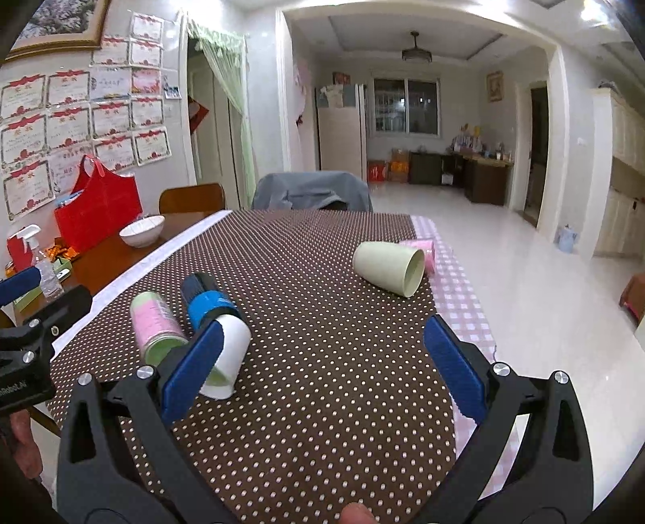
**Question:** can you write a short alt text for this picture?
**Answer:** two black and blue robot grippers reach over a dining table with cups lying on a brown polka dot cloth in a bright home.

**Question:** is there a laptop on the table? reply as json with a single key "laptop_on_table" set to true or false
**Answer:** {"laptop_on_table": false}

**Question:** What distance is the pale green cup at <389, 266> from the camera at? Don't use digits.
**Answer:** Thirty-six centimetres.

**Question:** Camera-to-pink cup at <429, 253> range? Don't use digits.
**Answer:** Thirty-nine centimetres.

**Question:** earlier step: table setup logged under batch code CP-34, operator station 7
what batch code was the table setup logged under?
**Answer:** the batch code was CP-34.

**Question:** How far back from the lens is the spot at pixel <283, 127>? Don't use digits.
**Answer:** Two hundred eighteen centimetres.

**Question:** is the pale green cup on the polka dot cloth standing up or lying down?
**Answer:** it's lying on its side.

